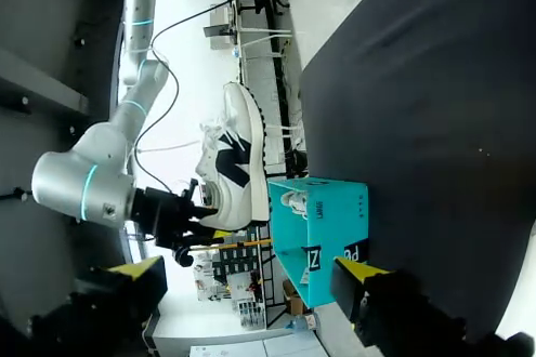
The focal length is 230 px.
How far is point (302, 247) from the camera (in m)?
0.868
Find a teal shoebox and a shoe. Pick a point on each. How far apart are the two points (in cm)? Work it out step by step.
Teal shoebox: pixel (332, 229), depth ~ 46.0 cm
Shoe: pixel (230, 169), depth ~ 39.4 cm
Difference in the image plane ~ 24.9 cm
Depth difference = 46.0 - 39.4 = 6.6 cm
Distance = sqrt(difference in the image plane**2 + depth difference**2) = sqrt(24.9**2 + 6.6**2) = 25.8 cm
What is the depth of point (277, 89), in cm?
333.1
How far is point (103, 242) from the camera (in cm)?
290.2
